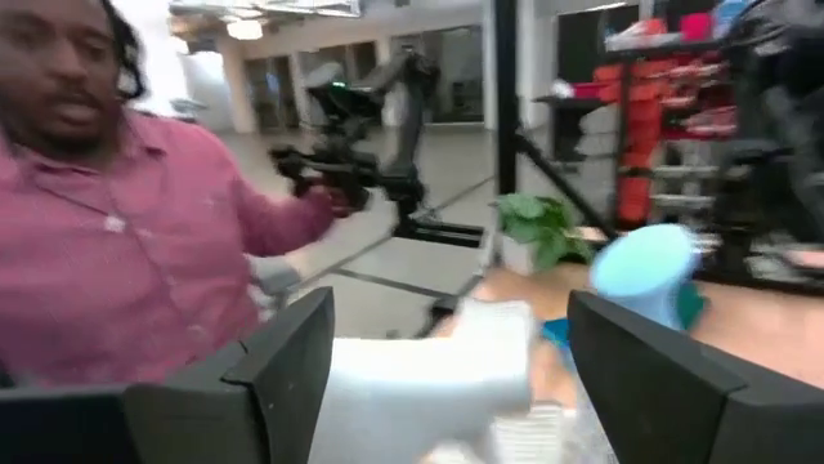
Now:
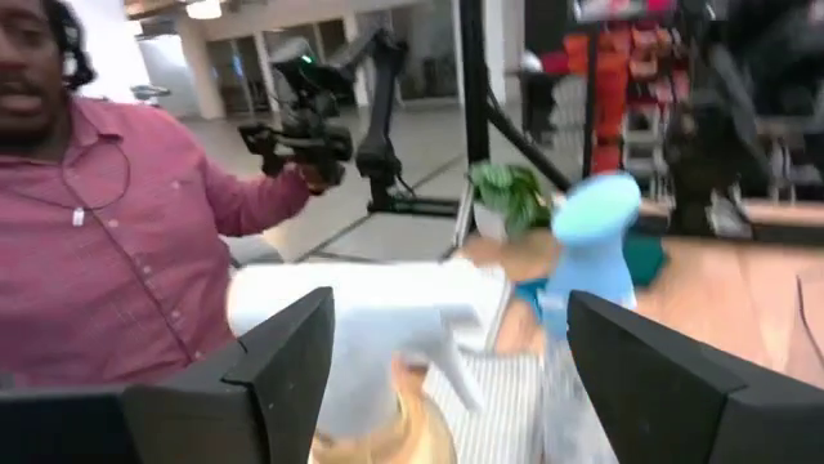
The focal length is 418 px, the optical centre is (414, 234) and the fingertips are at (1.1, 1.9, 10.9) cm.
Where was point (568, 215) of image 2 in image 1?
[613, 263]
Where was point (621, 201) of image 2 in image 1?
[673, 254]
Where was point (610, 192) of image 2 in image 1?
[661, 243]
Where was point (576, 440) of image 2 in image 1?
out of view
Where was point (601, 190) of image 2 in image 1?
[651, 239]
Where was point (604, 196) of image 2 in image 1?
[654, 247]
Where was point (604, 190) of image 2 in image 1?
[654, 239]
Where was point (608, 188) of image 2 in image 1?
[658, 238]
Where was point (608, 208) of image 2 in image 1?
[658, 260]
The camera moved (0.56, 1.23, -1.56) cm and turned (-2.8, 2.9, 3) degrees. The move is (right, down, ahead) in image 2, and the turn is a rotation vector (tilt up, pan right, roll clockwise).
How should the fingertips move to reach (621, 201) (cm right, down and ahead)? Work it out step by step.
Match in image 1: (673, 254)
Lens distortion: small
Corrected for the turn = (673, 254) rotated by (2.8, -2.9, -3) degrees = (645, 221)
Shift in x = 645 - 621 = 24 px
Pixels from centre = 645 - 414 = 231 px
Depth = (focal length * move right - pixels from centre * move ahead) / shift = (418 * 0.56 - 231 * (-1.56)) / 24 = (234.08 - (-360.36)) / 24 = 594.44 / 24 = 24.8 cm
Right of the camera = (x - centre x) * depth / focal length = (621 - 414) * 24.8 / 418 = 12.3 cm
Down from the camera = (y - centre y) * depth / focal length = (201 - 234) * 24.8 / 418 = -2.0 cm
Offset = (right, down, depth) - fingertips = (12.3, -2.0, 24.8) - (1.1, 1.9, 10.9) = (11.2, -3.9, 13.9) cm
Between the fingers? no
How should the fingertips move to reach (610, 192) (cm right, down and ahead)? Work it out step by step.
Match in image 1: (661, 243)
Lens distortion: small
Corrected for the turn = (661, 243) rotated by (2.8, -2.9, -3) degrees = (633, 211)
Shift in x = 633 - 610 = 23 px
Pixels from centre = 633 - 414 = 219 px
Depth = (focal length * move right - pixels from centre * move ahead) / shift = (418 * 0.56 - 219 * (-1.56)) / 23 = (234.08 - (-341.64)) / 23 = 575.72 / 23 = 25.0 cm
Right of the camera = (x - centre x) * depth / focal length = (610 - 414) * 25.0 / 418 = 11.7 cm
Down from the camera = (y - centre y) * depth / focal length = (192 - 234) * 25.0 / 418 = -2.5 cm
Offset = (right, down, depth) - fingertips = (11.7, -2.5, 25.0) - (1.1, 1.9, 10.9) = (10.6, -4.4, 14.1) cm
Between the fingers? no
